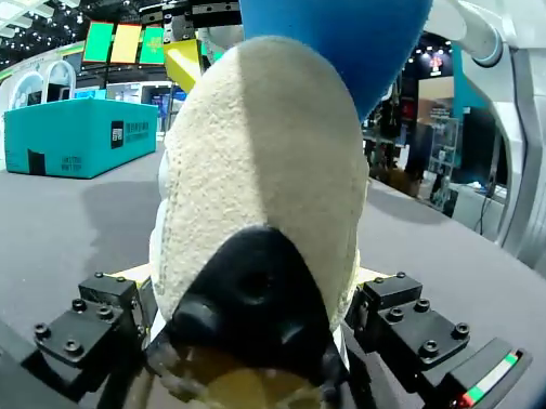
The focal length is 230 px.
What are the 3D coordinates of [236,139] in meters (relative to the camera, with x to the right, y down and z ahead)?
(-0.008, -0.014, 0.048)

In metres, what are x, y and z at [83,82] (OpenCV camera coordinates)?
(-4.972, -3.088, 3.828)

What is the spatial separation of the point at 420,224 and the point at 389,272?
166 millimetres

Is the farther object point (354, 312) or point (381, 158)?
point (381, 158)

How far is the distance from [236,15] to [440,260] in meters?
0.29

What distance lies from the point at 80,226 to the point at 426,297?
0.30 metres

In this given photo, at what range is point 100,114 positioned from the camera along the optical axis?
28.9 centimetres

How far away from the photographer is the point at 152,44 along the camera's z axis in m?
4.00

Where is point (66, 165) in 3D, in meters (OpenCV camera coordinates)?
(-0.359, -0.059, 0.275)

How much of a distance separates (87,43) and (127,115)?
22.115 ft

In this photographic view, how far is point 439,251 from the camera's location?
7.97 inches

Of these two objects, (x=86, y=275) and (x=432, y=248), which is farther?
(x=432, y=248)

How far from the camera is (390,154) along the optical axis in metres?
2.58

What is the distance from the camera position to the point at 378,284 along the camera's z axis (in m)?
0.07

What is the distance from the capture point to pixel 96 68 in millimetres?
3825

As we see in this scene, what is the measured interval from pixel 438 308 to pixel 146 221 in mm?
266

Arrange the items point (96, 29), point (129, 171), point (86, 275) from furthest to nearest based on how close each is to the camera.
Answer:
1. point (96, 29)
2. point (129, 171)
3. point (86, 275)

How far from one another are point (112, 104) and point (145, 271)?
40.5 centimetres

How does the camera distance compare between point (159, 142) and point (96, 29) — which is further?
point (96, 29)

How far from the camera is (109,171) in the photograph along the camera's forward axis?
356 mm

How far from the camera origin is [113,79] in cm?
408.0

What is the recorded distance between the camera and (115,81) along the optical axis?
4.11 m

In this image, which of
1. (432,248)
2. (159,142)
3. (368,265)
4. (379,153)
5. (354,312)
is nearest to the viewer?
(354,312)
